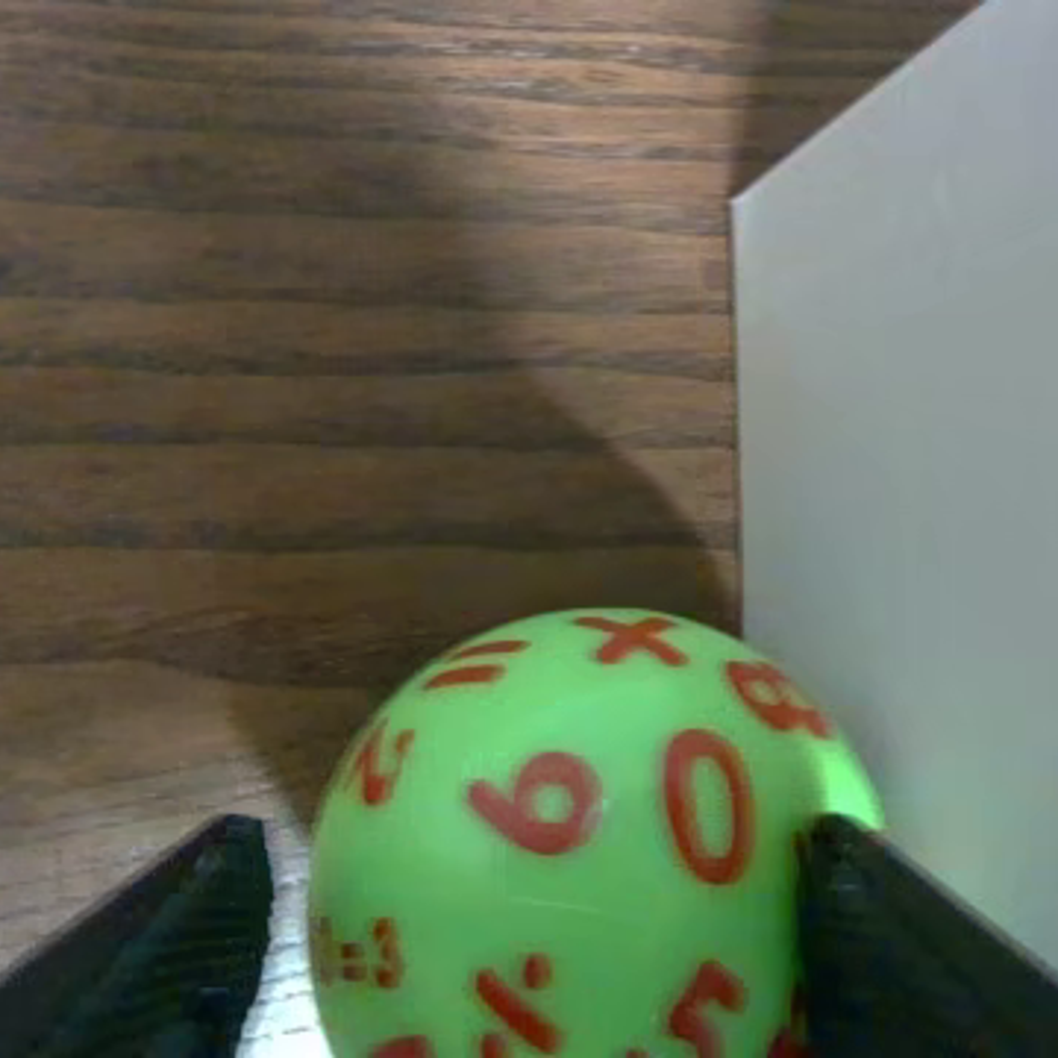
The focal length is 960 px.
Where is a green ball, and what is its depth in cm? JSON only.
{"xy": [583, 783], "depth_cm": 8.3}
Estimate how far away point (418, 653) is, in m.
0.138
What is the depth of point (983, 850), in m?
0.092
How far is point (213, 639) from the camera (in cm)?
13.1
